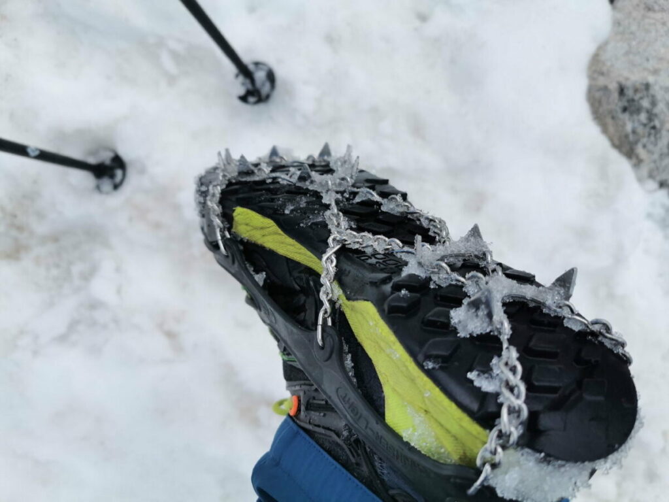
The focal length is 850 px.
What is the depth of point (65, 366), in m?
0.928
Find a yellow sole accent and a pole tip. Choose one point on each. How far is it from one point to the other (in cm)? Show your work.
Yellow sole accent: at (389, 363), depth ≈ 51.0 cm
Pole tip: at (258, 83), depth ≈ 95.3 cm
Offset across the image ≈ 28.2 cm
Depth offset = 95.3 - 51.0 = 44.3 cm
Straight-line distance = sqrt(offset across the image^2 + depth offset^2) = sqrt(28.2^2 + 44.3^2) = 52.5 cm
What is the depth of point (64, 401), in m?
0.925
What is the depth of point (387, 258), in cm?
55.5
